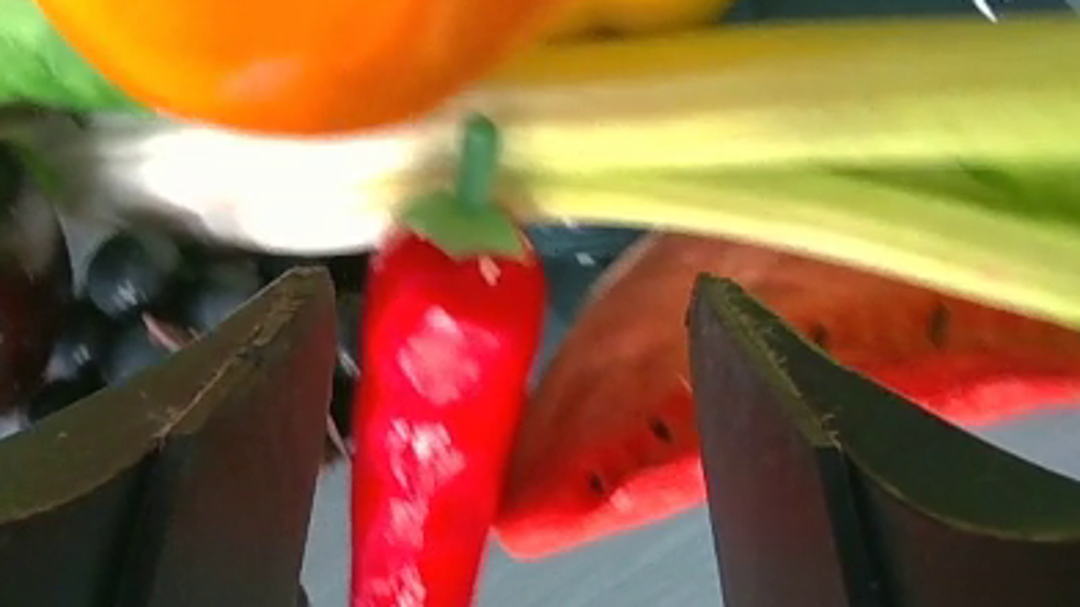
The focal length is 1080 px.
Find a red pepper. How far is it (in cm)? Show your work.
Position in the image: (457, 284)
Opposite edges: (353, 466), (501, 479)
Span in the image = √((501 - 353)² + (479 - 466)²) = 149 px
Physical span ≈ 2.6 cm
Distance = focal length × physical span / span in the image = 1080 × 2.6 / 149 = 18.8 cm
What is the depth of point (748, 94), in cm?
15.7
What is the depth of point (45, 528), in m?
0.061
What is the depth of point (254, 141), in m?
0.198
